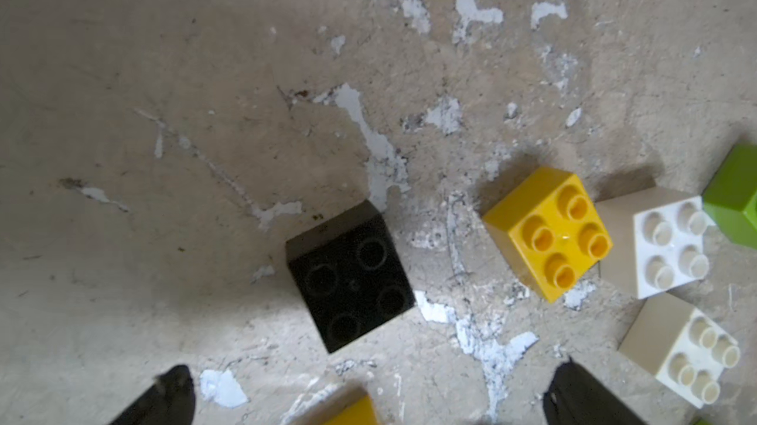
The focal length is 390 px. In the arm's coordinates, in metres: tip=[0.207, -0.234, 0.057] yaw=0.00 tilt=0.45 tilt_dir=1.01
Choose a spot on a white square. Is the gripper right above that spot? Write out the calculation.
White square: pixel (675, 343)
Spot straight below the gripper: (358, 331)
Gap right in the picture: about 0.130 m
Gap up in the picture: about -0.022 m
Picture right, in the arm's axes = (cos(yaw), sin(yaw)) = (cos(0.00), sin(0.00)) = (1.000, 0.000)
Picture up, in the arm's axes = (-sin(yaw), cos(yaw)) = (0.000, 1.000)
Move = gap right * picture right + gap up * picture up = 0.130 * (1.000, 0.000) + (-0.022) * (0.000, 1.000) = (0.130, -0.022) m
Target = tip + move = (0.207, -0.234) + (0.130, -0.022) = (0.337, -0.256) m
Length of the move = sqrt(0.130^2 + (-0.022)^2) = 0.132 m
Lined up (within 0.02 m)? 0.132 >= 0.02, so no
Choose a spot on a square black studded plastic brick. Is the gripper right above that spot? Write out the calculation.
Square black studded plastic brick: pixel (344, 263)
Spot straight below the gripper: (358, 331)
Gap right in the picture: about -0.004 m
Gap up in the picture: about 0.021 m
Picture right, in the arm's axes = (cos(yaw), sin(yaw)) = (cos(0.00), sin(0.00)) = (1.000, 0.000)
Picture up, in the arm's axes = (-sin(yaw), cos(yaw)) = (0.000, 1.000)
Move = gap right * picture right + gap up * picture up = -0.004 * (1.000, 0.000) + 0.021 * (0.000, 1.000) = (-0.004, 0.021) m
Target = tip + move = (0.207, -0.234) + (-0.004, 0.021) = (0.203, -0.213) m
Length of the move = sqrt((-0.004)^2 + 0.021^2) = 0.021 m
Lined up (within 0.02 m)? 0.021 >= 0.02, so no
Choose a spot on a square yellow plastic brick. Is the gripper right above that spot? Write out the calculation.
Square yellow plastic brick: pixel (551, 236)
Spot straight below the gripper: (358, 331)
Gap right in the picture: about 0.066 m
Gap up in the picture: about 0.025 m
Picture right, in the arm's axes = (cos(yaw), sin(yaw)) = (cos(0.00), sin(0.00)) = (1.000, 0.000)
Picture up, in the arm's axes = (-sin(yaw), cos(yaw)) = (0.000, 1.000)
Move = gap right * picture right + gap up * picture up = 0.066 * (1.000, 0.000) + 0.025 * (0.000, 1.000) = (0.066, 0.025) m
Target = tip + move = (0.207, -0.234) + (0.066, 0.025) = (0.273, -0.209) m
Length of the move = sqrt(0.066^2 + 0.025^2) = 0.071 m
Lined up (within 0.02 m)? 0.071 >= 0.02, so no
